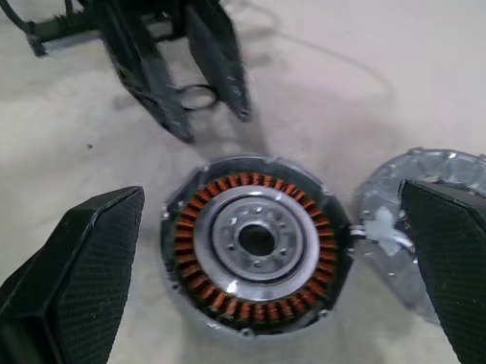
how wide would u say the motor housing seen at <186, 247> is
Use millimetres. 91 millimetres
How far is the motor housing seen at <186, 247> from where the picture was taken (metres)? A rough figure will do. 0.17 metres
